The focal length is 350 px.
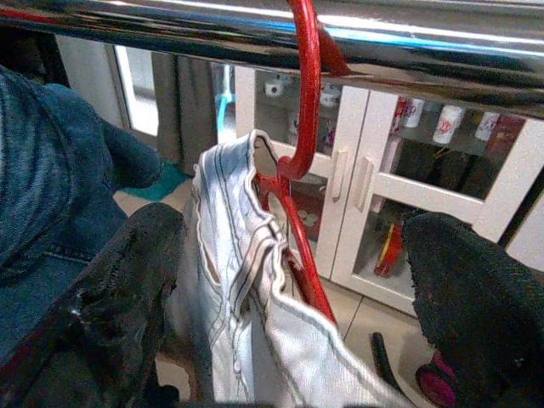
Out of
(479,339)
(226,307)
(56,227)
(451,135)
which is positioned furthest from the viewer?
(451,135)

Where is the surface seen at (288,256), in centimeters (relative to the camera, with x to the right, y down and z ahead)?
(0.6, 2.0, 12.5)

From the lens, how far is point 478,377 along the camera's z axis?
7.1 cm

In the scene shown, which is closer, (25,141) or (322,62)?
(322,62)

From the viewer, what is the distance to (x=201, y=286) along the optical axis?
15.5 centimetres

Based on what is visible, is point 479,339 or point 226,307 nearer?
point 479,339

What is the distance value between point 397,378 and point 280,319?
3.156 feet

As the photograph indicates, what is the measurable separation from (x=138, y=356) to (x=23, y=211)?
15.6 centimetres

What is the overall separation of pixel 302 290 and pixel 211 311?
4.7 centimetres

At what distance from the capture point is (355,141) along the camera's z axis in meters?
0.81

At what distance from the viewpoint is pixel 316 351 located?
8.9cm

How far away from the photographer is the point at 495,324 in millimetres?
67

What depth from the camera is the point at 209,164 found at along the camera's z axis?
0.17 meters

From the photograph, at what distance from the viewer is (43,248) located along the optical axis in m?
0.20

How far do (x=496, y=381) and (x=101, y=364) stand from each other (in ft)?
0.24

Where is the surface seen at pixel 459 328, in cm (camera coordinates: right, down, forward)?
(4.2, 2.9, 7.8)

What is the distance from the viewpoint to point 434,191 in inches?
31.14

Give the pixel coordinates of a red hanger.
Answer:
[308,127]
